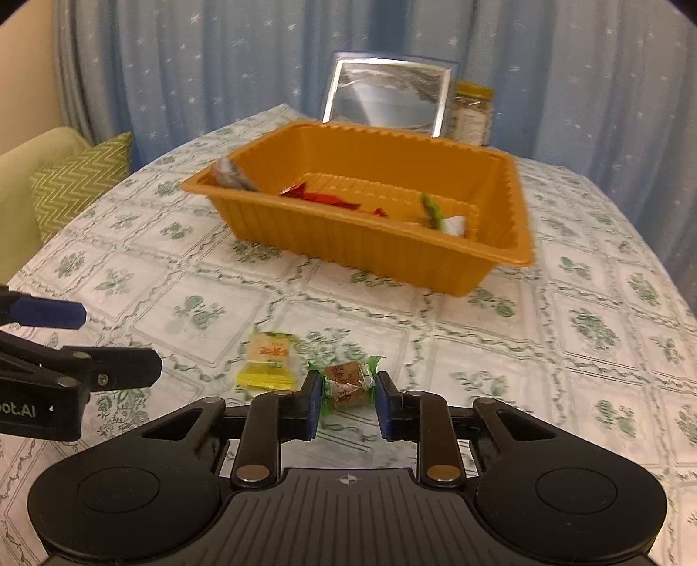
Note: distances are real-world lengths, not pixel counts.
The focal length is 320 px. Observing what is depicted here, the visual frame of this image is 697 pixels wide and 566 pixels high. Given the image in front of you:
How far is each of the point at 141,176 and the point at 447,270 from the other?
1.528 ft

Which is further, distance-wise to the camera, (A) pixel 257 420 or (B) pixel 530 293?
(B) pixel 530 293

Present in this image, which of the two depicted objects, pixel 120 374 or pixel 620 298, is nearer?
pixel 120 374

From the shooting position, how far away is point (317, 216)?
0.660ft

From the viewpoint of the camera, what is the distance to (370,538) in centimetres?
4.1

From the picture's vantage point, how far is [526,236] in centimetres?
18.7

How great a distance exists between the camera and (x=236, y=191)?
0.720ft

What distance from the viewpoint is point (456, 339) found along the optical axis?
0.203 meters

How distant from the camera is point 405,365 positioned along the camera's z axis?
188mm

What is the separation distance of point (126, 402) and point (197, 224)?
0.204m

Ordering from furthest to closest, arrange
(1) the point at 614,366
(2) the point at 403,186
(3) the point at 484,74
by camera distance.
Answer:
(3) the point at 484,74, (2) the point at 403,186, (1) the point at 614,366

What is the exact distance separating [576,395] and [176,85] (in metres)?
1.154

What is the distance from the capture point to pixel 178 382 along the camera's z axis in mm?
171

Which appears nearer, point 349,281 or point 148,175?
point 349,281

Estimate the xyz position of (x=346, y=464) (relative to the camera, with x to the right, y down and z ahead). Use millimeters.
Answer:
(-1, 78, 143)

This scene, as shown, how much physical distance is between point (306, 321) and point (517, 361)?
0.466 ft

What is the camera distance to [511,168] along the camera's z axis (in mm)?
272

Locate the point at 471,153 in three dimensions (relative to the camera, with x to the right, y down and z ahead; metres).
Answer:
(0.134, -0.160, 0.308)

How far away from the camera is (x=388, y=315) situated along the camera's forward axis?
21.9 cm

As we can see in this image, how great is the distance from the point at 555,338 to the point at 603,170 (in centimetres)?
71.4

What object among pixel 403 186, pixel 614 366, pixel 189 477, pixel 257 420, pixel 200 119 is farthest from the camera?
pixel 200 119

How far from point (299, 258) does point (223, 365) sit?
0.372ft

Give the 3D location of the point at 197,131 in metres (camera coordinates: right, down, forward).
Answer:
(-0.450, -0.512, 0.809)
